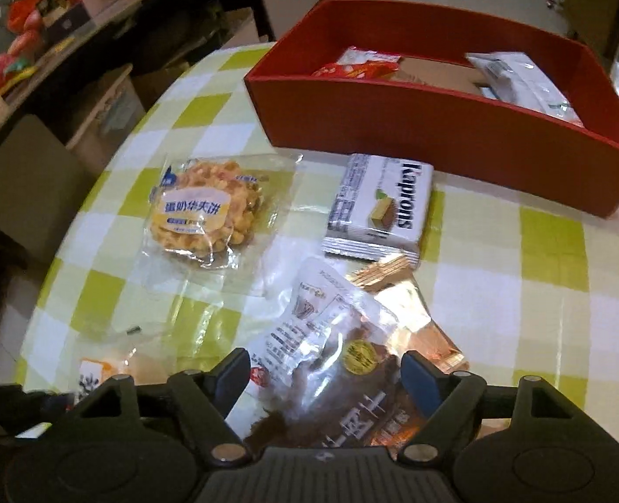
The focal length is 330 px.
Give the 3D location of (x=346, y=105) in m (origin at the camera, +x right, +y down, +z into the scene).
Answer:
(0.023, -0.096, 0.198)

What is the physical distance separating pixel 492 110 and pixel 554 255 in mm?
102

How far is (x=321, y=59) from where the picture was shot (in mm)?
287

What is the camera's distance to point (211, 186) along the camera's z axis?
21.7 cm

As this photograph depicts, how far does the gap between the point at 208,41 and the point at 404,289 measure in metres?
0.637

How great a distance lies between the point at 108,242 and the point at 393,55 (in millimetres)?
344

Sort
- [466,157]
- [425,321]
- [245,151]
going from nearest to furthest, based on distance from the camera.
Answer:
[425,321], [466,157], [245,151]

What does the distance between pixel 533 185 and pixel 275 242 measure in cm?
18.6

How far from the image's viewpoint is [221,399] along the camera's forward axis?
0.318 ft

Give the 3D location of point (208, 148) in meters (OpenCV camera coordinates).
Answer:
(-0.093, -0.096, 0.281)

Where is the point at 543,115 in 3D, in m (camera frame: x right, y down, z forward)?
(0.133, -0.083, 0.142)

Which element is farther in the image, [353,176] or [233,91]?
[233,91]

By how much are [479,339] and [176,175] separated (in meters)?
0.229

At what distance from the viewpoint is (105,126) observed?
1.194 ft

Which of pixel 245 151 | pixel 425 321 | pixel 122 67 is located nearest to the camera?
pixel 425 321

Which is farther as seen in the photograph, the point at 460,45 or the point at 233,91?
the point at 233,91

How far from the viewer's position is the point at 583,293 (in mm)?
155

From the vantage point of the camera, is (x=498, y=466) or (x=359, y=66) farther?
(x=359, y=66)

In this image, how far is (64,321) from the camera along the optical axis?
0.750 feet

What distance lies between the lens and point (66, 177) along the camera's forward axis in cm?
29.0

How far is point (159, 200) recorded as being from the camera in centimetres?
21.6

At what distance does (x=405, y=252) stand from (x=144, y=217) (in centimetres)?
21.3

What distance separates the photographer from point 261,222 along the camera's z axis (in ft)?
0.744
